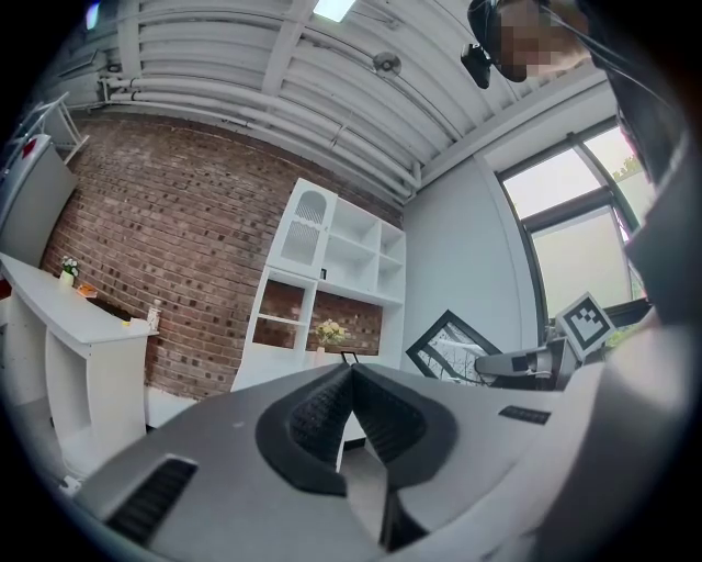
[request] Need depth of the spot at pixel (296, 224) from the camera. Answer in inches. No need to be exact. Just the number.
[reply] 36
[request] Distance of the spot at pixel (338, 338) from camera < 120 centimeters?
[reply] Yes.
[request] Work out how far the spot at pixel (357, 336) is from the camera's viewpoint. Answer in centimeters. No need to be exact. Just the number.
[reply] 131
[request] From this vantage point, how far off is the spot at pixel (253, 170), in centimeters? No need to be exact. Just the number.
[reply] 112
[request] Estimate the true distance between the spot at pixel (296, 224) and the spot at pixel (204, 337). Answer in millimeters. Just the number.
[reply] 888
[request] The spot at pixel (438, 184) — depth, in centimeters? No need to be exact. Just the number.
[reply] 159
